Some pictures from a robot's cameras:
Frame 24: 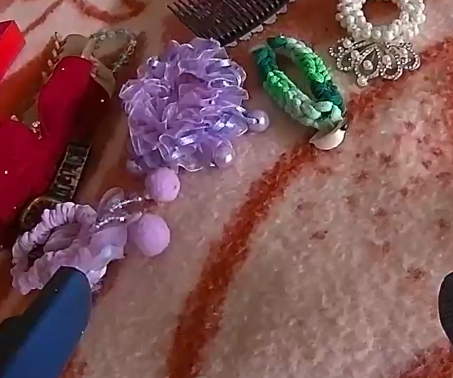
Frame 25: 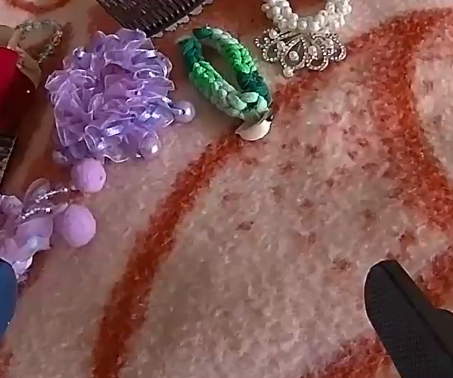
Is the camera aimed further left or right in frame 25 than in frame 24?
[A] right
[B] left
[A] right
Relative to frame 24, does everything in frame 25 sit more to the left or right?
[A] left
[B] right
[A] left
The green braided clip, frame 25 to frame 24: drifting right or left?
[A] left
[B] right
[B] right
